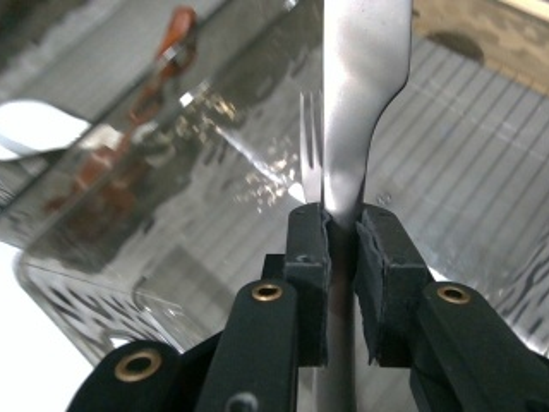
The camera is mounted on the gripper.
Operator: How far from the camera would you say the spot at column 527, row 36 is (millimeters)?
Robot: ~203 mm
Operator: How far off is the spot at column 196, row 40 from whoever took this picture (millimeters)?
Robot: ~168 mm
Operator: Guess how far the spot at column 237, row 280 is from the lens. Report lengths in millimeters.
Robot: ~199 mm
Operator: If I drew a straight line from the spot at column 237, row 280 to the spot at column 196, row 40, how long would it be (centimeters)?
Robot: ~11.8 cm
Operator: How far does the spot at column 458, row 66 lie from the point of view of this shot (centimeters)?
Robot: ~22.7 cm
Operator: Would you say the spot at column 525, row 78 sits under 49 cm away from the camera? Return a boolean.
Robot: true
